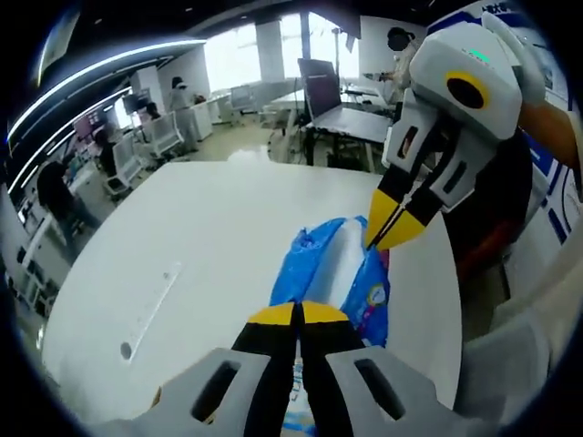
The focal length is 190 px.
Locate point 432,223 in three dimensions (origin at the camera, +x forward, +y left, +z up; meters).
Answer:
(0.390, -0.327, -0.017)

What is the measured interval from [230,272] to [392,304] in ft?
0.986

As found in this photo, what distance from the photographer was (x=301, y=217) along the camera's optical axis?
1.447 feet

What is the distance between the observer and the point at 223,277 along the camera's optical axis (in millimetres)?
336

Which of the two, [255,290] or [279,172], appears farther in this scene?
[279,172]

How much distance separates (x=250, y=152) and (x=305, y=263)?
2713 mm

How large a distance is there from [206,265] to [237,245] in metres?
0.081

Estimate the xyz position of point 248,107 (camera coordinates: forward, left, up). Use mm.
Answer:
(3730, 1136, 2447)

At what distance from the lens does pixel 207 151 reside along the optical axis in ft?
9.275

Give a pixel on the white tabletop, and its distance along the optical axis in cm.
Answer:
(209, 237), 41.4 cm

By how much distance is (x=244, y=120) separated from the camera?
3967 mm

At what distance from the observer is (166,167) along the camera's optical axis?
77.4 cm

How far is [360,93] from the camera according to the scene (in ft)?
3.987

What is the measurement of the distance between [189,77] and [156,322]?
591.3cm

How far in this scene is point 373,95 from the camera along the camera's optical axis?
3.885 feet

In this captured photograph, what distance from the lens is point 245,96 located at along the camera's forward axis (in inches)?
139.56

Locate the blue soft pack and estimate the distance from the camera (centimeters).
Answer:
[339,273], 13.5 centimeters

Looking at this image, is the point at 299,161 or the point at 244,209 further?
the point at 299,161

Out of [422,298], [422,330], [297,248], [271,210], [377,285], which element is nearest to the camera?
[377,285]
